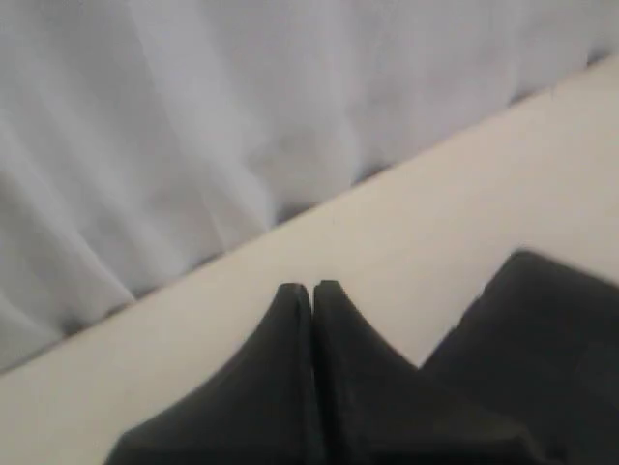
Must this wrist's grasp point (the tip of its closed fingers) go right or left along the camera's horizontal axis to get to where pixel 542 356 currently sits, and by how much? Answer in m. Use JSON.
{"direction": "right", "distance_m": 0.169}

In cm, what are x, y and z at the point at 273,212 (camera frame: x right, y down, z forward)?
(-4.3, 0.2, 59.0)

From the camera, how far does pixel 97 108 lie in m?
0.423

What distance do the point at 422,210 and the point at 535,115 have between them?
230 mm

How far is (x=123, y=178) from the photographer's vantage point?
0.471 m

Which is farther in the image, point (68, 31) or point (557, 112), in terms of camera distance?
point (557, 112)

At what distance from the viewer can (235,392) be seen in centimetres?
6.8

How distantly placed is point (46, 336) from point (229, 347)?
207 mm

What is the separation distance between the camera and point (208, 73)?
1.482ft

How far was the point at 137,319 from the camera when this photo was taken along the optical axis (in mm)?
550

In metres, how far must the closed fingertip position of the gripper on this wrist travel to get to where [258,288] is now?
0.428

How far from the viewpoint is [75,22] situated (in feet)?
1.243

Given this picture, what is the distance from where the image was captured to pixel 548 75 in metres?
0.675

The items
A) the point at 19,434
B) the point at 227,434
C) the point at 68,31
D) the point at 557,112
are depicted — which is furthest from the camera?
the point at 557,112

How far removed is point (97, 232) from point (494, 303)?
0.385 m

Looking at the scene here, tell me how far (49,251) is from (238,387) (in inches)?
18.15

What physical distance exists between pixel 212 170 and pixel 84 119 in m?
0.135

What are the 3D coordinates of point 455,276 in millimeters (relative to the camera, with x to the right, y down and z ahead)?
(151, 67, 488)

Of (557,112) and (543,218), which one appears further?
(557,112)

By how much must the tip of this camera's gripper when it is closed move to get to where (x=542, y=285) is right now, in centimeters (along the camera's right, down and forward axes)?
(19.2, 2.9, 27.6)

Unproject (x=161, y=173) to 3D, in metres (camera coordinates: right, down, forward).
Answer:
(-0.150, -0.038, 0.487)

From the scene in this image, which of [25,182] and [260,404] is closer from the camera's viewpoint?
[260,404]

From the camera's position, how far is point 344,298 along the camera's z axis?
10.2 cm

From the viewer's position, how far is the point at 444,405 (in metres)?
0.062

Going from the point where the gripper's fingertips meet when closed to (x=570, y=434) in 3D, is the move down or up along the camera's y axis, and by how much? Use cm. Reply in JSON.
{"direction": "down", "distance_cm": 11.0}

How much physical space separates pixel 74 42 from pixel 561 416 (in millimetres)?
450

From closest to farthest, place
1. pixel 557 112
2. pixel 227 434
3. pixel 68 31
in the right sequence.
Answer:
pixel 227 434 < pixel 68 31 < pixel 557 112
